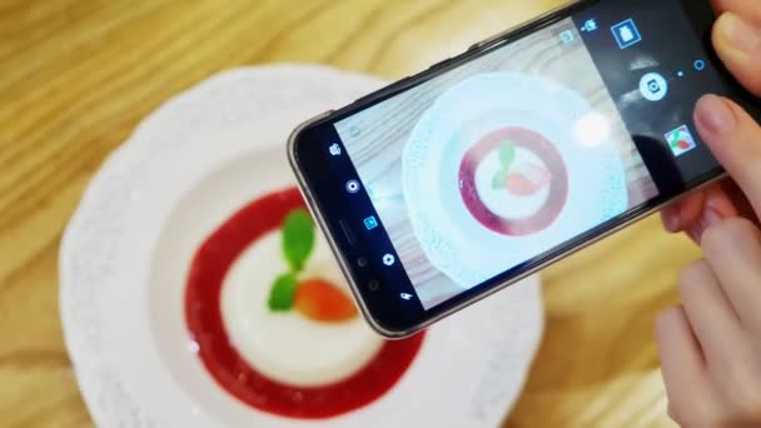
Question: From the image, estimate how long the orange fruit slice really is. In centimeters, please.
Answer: 3.3

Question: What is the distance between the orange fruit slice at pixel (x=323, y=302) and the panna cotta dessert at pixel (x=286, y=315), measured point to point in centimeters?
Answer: 2.1

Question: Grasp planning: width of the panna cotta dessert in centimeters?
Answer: 11.6

